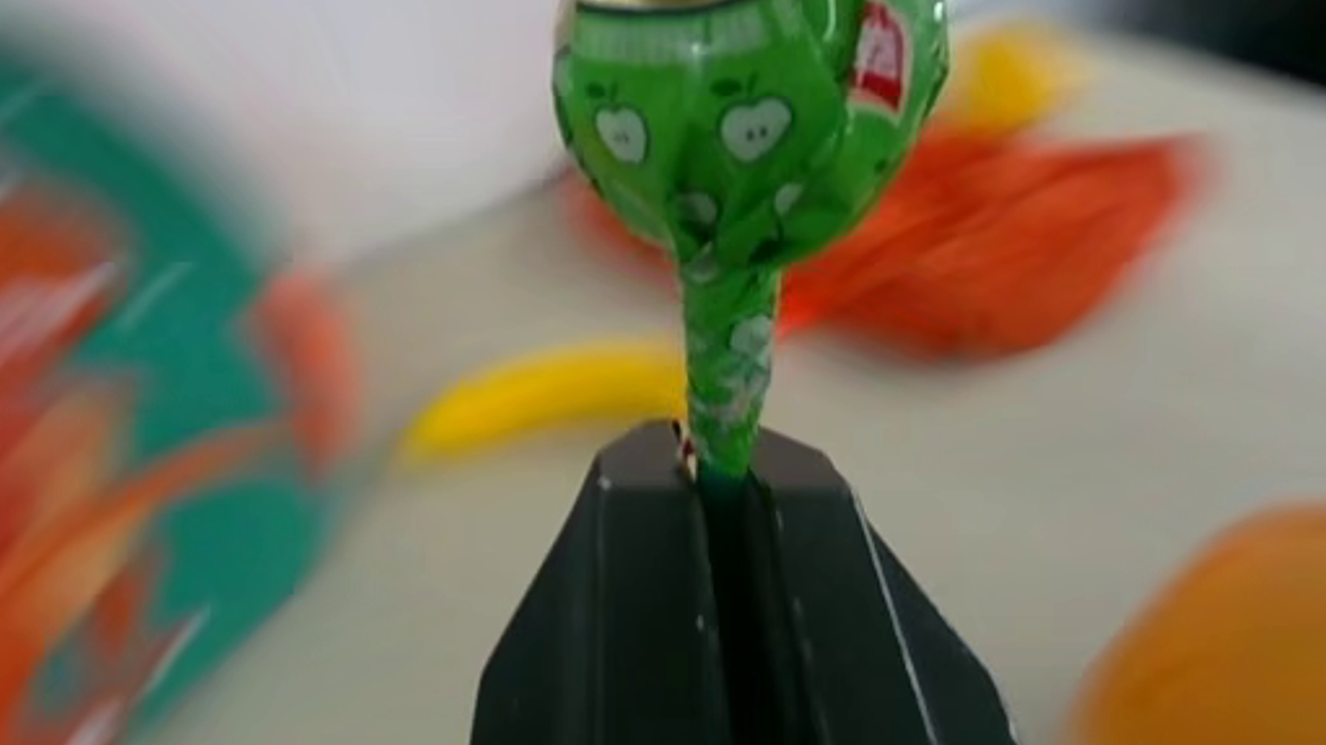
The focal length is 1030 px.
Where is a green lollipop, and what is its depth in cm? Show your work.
Location: (748, 76)
Opposite edges: (556, 61), (861, 217)
Apparent size = sqrt((861 - 556)^2 + (217 - 61)^2) = 343 px
Actual size ≈ 2.8 cm
Distance from the camera = focal length * actual size / apparent size = 1030 * 2.8 / 343 = 8.4 cm
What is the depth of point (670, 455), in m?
0.09
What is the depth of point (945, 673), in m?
0.06
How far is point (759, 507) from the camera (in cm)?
7.8
